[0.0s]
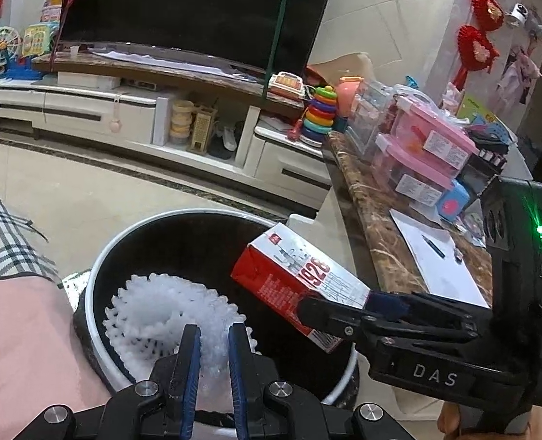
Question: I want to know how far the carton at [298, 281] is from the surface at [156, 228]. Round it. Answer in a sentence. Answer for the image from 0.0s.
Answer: The real-world distance between the carton at [298, 281] and the surface at [156, 228] is approximately 13 centimeters.

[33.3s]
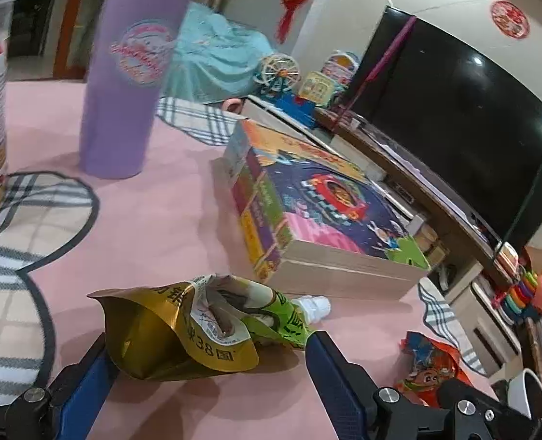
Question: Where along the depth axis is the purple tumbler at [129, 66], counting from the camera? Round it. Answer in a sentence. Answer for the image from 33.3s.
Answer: The purple tumbler at [129, 66] lies at roughly 17 centimeters from the camera.

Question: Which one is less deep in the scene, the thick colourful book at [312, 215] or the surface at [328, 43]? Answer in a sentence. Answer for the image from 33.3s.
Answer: Of the thick colourful book at [312, 215] and the surface at [328, 43], nearest the camera position is the thick colourful book at [312, 215].

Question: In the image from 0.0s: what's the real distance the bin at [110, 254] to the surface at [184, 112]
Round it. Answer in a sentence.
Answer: distance from the bin at [110, 254] to the surface at [184, 112] is roughly 107 centimeters

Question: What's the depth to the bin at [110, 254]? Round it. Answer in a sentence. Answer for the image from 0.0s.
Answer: The camera sees the bin at [110, 254] at a depth of 19 centimeters.

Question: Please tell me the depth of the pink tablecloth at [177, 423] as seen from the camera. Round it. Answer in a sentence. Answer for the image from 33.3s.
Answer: In camera coordinates, the pink tablecloth at [177, 423] has a depth of 10 centimeters.

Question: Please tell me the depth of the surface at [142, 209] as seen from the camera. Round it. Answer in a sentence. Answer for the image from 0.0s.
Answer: From the lens, the surface at [142, 209] is about 101 centimeters away.

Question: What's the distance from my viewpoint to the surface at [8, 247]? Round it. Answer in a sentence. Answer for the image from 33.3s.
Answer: From where the picture was taken, the surface at [8, 247] is about 12 centimeters away.

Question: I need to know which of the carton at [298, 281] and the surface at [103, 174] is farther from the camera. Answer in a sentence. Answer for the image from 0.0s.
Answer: Of the carton at [298, 281] and the surface at [103, 174], the one with the larger depth is the surface at [103, 174].

